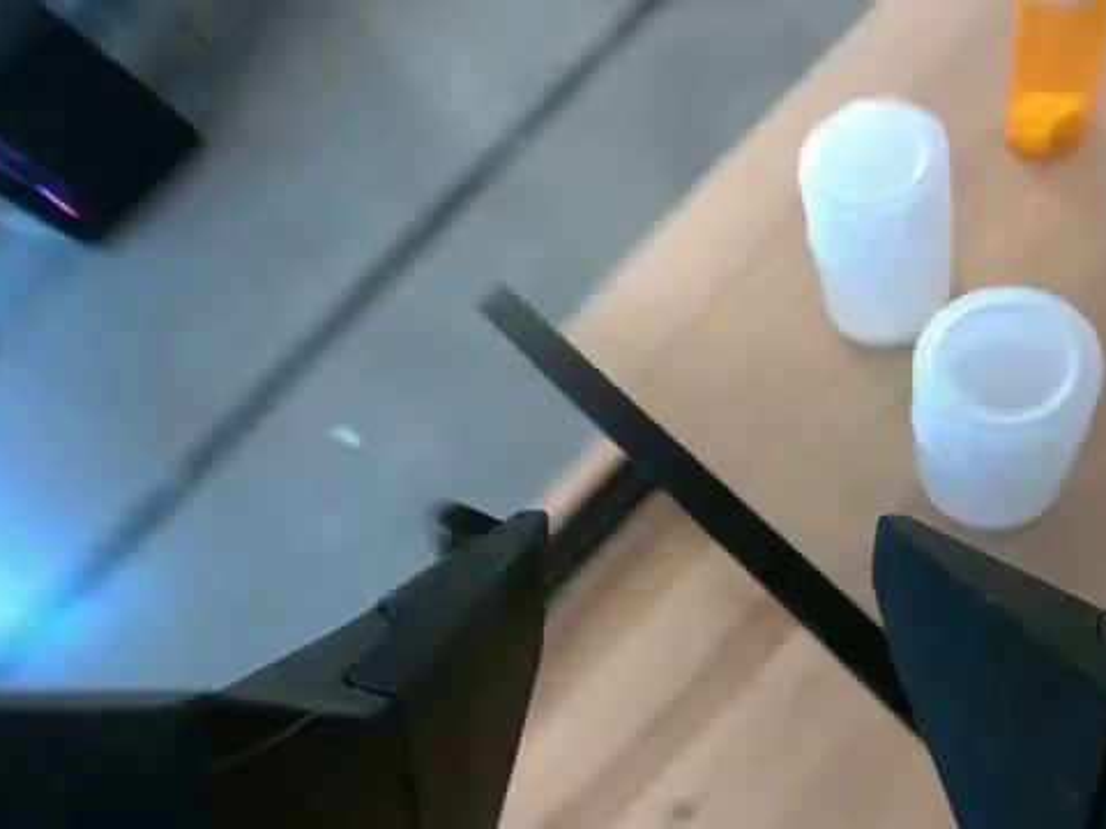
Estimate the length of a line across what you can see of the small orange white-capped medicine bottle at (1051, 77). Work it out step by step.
True span ≈ 2.4 cm
Endpoints: (1009, 74), (1101, 81)
Span in the image = √((1101 − 1009)² + (81 − 74)²) = 92 px
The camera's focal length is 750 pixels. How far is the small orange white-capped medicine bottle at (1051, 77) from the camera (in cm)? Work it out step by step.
Depth = focal length × true span / span in the image = 750 × 2.4 / 92 = 19.6 cm
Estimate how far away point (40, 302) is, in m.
2.069
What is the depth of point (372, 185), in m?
1.777
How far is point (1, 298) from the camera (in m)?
2.146
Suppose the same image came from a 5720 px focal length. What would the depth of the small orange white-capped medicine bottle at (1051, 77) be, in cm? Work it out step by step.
Depth = focal length × true span / span in the image = 5720 × 2.4 / 92 = 149.2 cm
